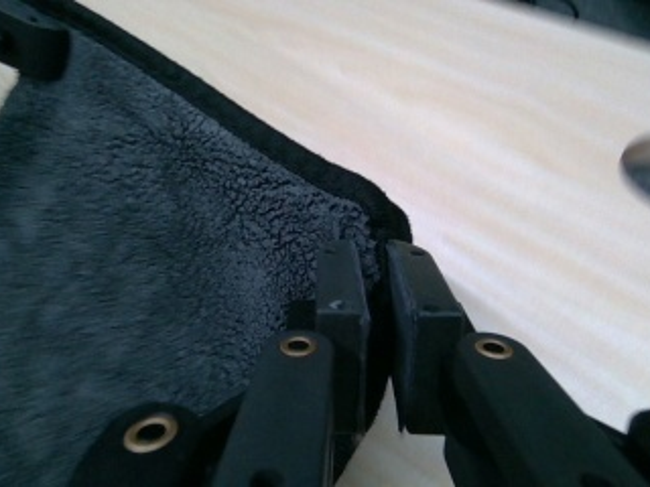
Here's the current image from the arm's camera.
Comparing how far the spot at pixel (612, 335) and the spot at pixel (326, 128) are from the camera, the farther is the spot at pixel (326, 128).
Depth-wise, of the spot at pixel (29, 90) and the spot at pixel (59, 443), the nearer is the spot at pixel (59, 443).
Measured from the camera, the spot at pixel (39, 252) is 17.4cm away.
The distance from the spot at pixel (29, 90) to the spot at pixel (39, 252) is 6.4cm.
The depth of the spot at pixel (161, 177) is 15.4cm.
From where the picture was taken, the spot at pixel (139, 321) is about 15.7cm away.
